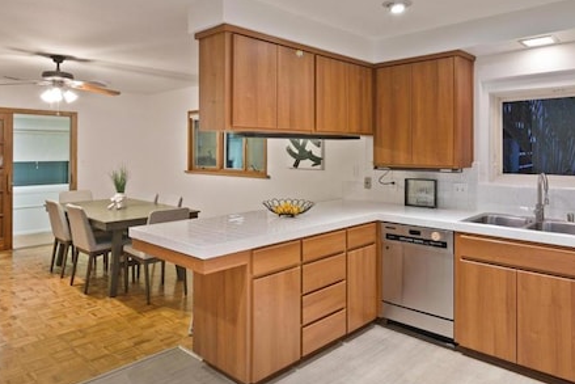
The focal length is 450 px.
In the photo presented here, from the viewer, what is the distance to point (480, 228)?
2762 mm

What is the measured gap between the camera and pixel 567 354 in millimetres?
2420

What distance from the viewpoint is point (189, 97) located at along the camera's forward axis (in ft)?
22.2

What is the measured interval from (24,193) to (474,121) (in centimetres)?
646

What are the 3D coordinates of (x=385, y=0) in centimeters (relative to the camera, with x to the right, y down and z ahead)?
(62, -120, 284)

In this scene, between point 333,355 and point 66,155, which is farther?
point 66,155

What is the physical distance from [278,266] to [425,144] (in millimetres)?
1590

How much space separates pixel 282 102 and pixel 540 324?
2140 millimetres

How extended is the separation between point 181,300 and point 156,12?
2.47m

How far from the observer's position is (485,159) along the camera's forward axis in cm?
348

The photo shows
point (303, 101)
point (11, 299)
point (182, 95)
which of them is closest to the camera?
point (303, 101)

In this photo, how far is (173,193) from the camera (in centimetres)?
717

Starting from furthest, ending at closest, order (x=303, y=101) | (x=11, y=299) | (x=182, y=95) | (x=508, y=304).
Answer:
(x=182, y=95)
(x=11, y=299)
(x=303, y=101)
(x=508, y=304)

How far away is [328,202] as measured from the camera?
4088 mm

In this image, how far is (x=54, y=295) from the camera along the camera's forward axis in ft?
14.7

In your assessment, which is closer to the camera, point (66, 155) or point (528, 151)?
point (528, 151)

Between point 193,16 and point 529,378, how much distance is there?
10.1 feet

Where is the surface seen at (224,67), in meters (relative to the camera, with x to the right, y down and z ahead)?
(-0.37, -0.74, 2.77)

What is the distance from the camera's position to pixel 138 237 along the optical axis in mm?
2678

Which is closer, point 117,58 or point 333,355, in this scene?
point 333,355

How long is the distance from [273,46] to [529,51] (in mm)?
1835

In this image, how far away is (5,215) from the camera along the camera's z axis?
258 inches

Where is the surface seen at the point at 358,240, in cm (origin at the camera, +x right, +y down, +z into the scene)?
(52, 35, 323)
